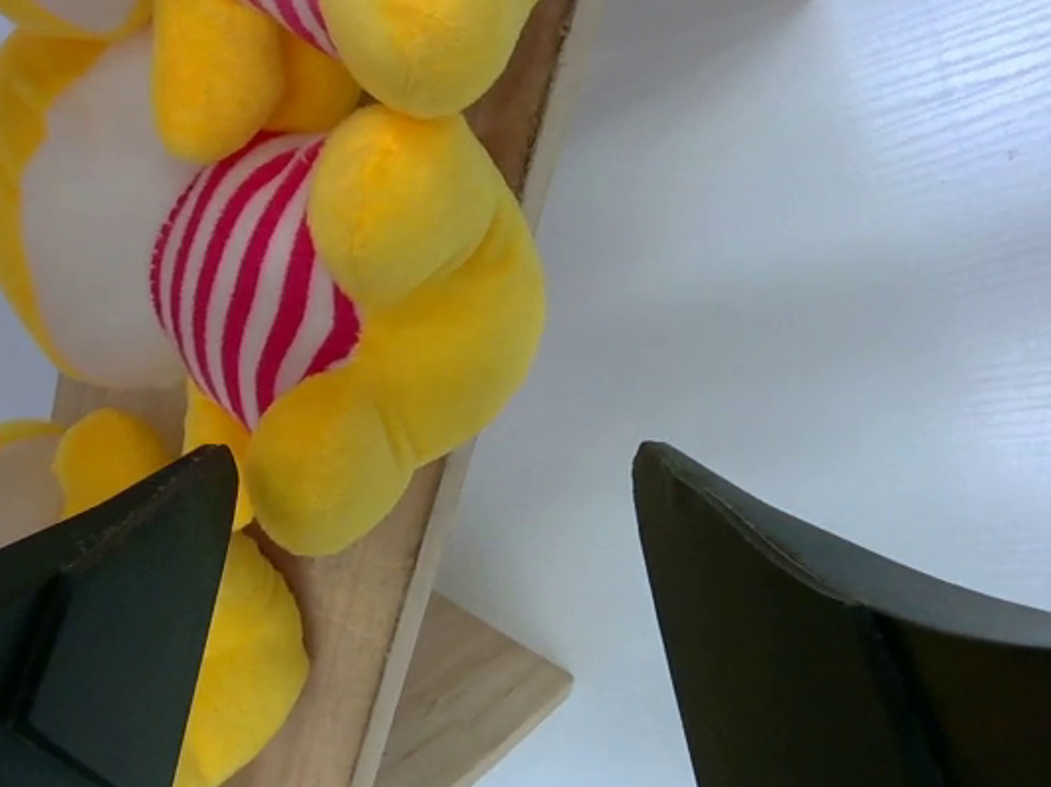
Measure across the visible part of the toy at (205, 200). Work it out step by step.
Real size ≈ 15.3 cm
Edge pixels: (6, 42), (486, 422)
Size in the image = sqrt((486 - 6)^2 + (422 - 42)^2) = 612 px
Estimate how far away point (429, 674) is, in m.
0.387
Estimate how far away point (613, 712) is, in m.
0.421
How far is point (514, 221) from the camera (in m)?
0.167
